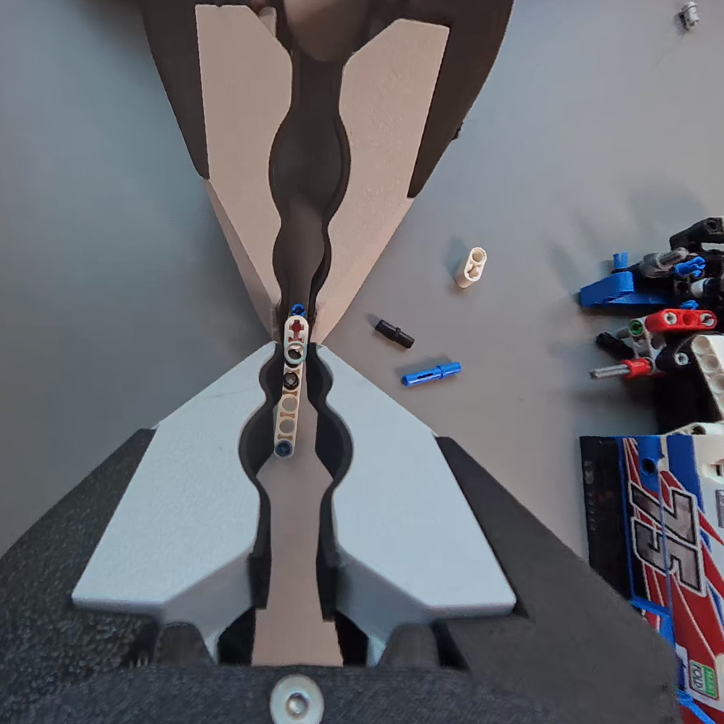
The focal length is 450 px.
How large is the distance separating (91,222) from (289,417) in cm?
11.0

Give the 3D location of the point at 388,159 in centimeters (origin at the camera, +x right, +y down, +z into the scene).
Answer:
(0.6, -5.7, 13.5)

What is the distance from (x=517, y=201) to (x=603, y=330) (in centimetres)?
6.9

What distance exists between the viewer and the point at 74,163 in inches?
6.61

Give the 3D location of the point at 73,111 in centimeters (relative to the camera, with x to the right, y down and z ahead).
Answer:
(-11.6, -10.0, 17.1)

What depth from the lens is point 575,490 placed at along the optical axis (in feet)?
0.661

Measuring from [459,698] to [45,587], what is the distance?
57 mm

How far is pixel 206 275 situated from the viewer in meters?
0.175

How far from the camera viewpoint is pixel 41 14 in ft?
0.572

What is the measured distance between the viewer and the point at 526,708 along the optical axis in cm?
5.0

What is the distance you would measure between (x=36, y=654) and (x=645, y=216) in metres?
0.271

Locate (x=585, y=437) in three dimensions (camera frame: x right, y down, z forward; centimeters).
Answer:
(9.1, 3.3, 20.3)

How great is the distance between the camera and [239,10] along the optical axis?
0.115 meters

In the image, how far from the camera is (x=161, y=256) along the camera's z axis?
171mm

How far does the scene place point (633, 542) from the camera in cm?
19.3

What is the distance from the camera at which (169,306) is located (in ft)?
0.553
